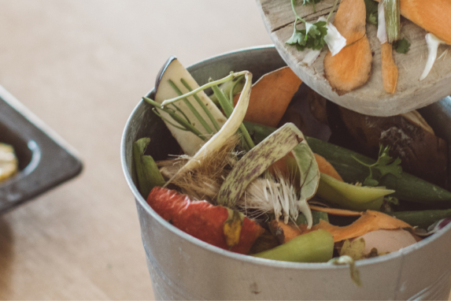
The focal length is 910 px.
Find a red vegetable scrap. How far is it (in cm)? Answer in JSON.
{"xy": [205, 220], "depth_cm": 43.9}
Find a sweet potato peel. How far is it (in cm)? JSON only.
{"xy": [423, 9], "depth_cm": 50.4}
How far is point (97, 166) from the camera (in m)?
0.713
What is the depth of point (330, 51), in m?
0.484
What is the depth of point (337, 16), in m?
0.503
